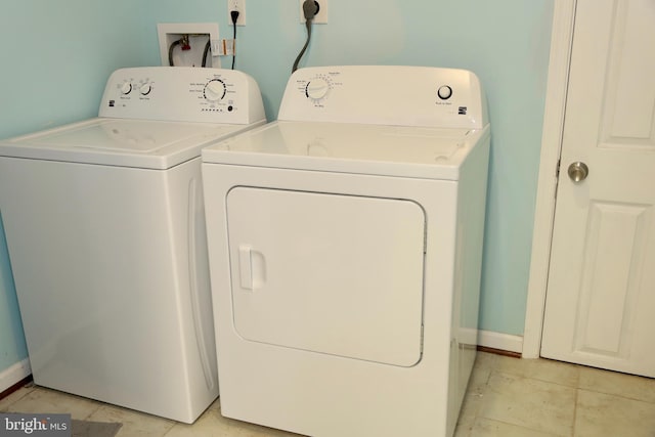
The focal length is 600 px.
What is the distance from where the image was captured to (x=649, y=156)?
187 cm

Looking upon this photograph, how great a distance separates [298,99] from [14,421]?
51.2 inches

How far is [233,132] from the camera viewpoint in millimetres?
1977

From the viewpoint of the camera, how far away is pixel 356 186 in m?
1.50

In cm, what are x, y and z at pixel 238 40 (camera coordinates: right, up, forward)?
(-34, 69, 232)

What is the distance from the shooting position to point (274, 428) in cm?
186

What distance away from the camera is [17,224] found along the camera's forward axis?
1.90 metres

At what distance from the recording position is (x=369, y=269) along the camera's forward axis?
155 centimetres

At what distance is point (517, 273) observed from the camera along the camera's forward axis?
2.17 m

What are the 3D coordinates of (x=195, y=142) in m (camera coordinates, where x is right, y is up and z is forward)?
(-0.39, 0.23, 1.78)

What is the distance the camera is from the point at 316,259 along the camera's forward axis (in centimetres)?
159

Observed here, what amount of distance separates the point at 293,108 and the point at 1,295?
1167 mm

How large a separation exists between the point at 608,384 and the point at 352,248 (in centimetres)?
117

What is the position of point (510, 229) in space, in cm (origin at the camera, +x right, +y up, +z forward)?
(65, -4, 213)

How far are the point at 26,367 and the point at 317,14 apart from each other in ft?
5.36

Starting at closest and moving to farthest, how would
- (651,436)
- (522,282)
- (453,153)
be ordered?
(453,153), (651,436), (522,282)

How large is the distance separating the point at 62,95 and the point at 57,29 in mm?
227

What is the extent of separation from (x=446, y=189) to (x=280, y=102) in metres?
1.03

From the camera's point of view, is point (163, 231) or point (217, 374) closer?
point (163, 231)

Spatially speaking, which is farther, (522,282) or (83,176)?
(522,282)

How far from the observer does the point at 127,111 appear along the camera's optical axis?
2.24 m

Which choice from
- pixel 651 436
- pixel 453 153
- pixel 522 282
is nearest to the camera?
pixel 453 153

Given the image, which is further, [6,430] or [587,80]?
[587,80]
